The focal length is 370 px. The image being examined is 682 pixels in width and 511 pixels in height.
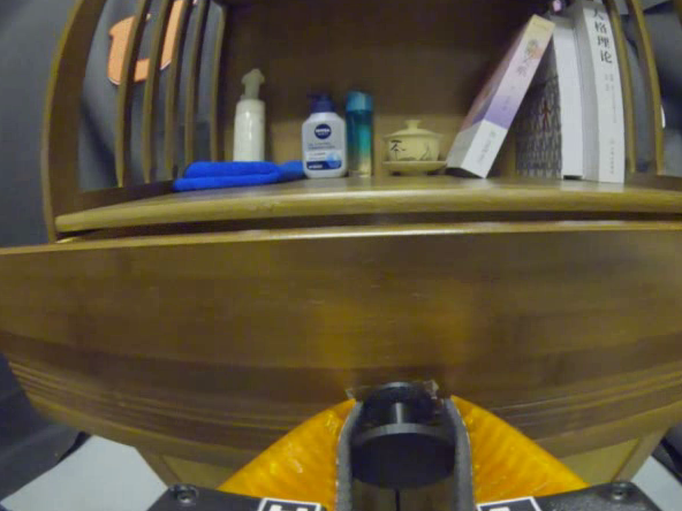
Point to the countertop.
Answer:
(377,199)

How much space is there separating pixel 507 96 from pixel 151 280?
36.6cm

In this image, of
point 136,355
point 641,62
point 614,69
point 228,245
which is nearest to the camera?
point 228,245

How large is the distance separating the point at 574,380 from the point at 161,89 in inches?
20.77

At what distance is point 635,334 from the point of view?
14.7cm

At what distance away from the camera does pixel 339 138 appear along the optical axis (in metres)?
0.489

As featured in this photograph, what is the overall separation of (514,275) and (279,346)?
4.46 inches

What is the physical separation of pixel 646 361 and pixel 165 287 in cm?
26.6

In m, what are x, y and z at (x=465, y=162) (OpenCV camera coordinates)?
(0.124, -0.109, 0.351)

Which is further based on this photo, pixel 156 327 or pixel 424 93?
pixel 424 93

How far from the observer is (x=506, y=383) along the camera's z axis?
16.0cm

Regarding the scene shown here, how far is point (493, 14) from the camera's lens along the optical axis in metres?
0.434

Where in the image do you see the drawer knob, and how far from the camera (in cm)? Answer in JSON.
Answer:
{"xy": [399, 439], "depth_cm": 10.7}

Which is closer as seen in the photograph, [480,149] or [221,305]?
[221,305]

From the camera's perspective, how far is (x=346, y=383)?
0.167m

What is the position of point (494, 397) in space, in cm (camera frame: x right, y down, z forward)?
(7.4, 8.3, 16.2)

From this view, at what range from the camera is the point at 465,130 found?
1.372ft

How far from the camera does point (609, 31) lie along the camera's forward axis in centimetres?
26.1

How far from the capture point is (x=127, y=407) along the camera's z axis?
0.194 meters
